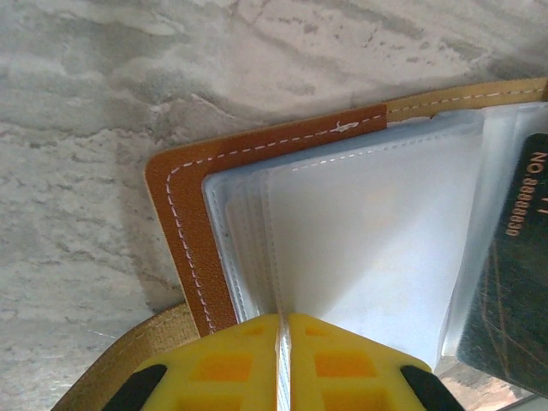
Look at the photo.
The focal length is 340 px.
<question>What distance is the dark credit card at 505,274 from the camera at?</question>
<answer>About 103 millimetres</answer>
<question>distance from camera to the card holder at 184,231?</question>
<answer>About 76 millimetres</answer>
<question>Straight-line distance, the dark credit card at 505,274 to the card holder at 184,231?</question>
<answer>About 97 millimetres</answer>
